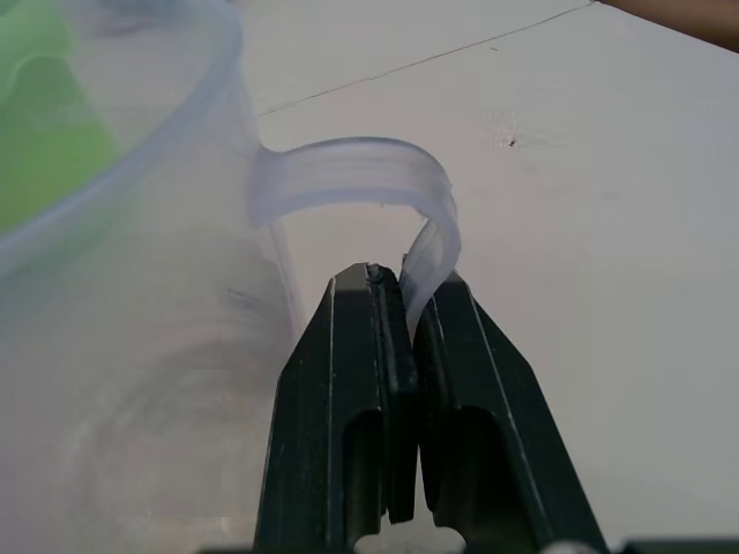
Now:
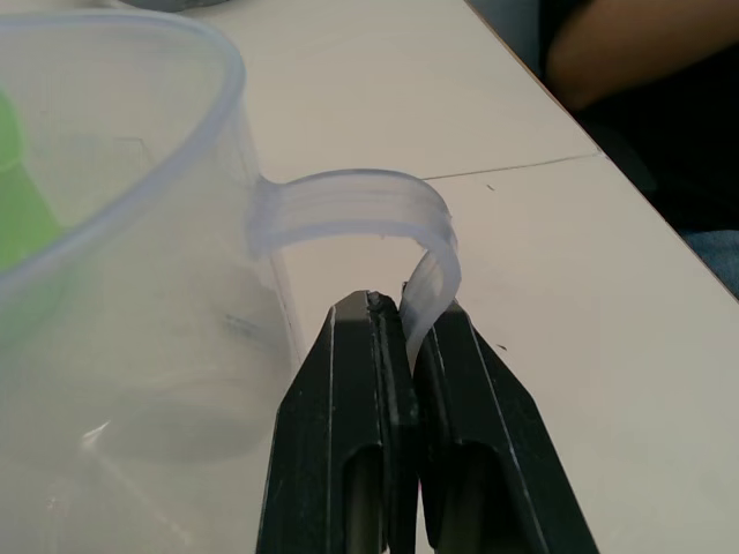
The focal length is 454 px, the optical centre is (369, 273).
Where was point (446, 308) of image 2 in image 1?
on the gripper
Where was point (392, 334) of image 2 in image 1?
on the gripper
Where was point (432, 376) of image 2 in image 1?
on the gripper
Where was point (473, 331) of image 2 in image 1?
on the gripper
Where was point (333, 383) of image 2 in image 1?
on the gripper
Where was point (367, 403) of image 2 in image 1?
on the gripper
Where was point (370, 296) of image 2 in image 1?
on the gripper
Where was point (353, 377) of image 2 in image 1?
on the gripper
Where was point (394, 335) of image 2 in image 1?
on the gripper
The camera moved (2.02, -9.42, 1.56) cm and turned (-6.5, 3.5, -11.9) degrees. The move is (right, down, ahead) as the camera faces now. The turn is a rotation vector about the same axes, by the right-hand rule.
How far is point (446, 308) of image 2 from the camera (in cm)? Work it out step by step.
Same point in image 1: it moves with the camera, so can't triangulate
Depth: about 7.3 cm
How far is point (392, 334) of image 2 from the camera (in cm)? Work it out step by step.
Same point in image 1: it moves with the camera, so can't triangulate
Depth: about 7.1 cm
